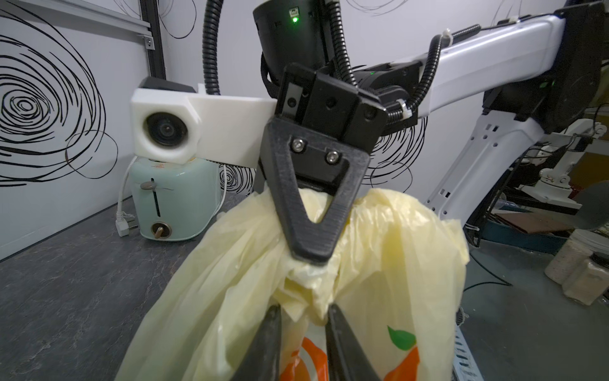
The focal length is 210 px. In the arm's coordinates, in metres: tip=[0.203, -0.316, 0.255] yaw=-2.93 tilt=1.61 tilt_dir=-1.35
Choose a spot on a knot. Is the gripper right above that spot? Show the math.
Knot: pixel (304, 287)
Going straight down, the gripper lands at: (302, 313)
Error right in the image ≈ -0.001 m
Error up in the image ≈ -0.006 m (as if seen from straight overhead; perspective puts the point's pixel above the landing spot)
Image right, in the arm's axes = (cos(yaw), sin(yaw)) = (cos(-2.93), sin(-2.93)) = (-0.978, -0.210)
Image up, in the arm's axes = (-sin(yaw), cos(yaw)) = (0.210, -0.978)
Move = error right * image right + error up * image up = -0.001 * (-0.978, -0.210) + (-0.006) * (0.210, -0.978) = (0.000, 0.006) m
New position = tip + move = (0.203, -0.316) + (0.000, 0.006) = (0.203, -0.310) m
Distance to move = sqrt(0.000^2 + 0.006^2) = 0.006 m
Lined up (within 0.02 m)? 0.006 < 0.02, so yes
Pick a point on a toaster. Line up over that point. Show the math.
Toaster: pixel (171, 204)
Going straight down, the gripper lands at: (302, 313)
Error right in the image ≈ -0.248 m
Error up in the image ≈ 0.317 m
Image right, in the arm's axes = (cos(yaw), sin(yaw)) = (cos(-2.93), sin(-2.93)) = (-0.978, -0.210)
Image up, in the arm's axes = (-sin(yaw), cos(yaw)) = (0.210, -0.978)
Move = error right * image right + error up * image up = -0.248 * (-0.978, -0.210) + 0.317 * (0.210, -0.978) = (0.309, -0.258) m
New position = tip + move = (0.203, -0.316) + (0.309, -0.258) = (0.512, -0.574) m
Distance to move = sqrt(0.309^2 + (-0.258)^2) = 0.403 m
Lined up already (within 0.02 m)? 0.403 >= 0.02, so no
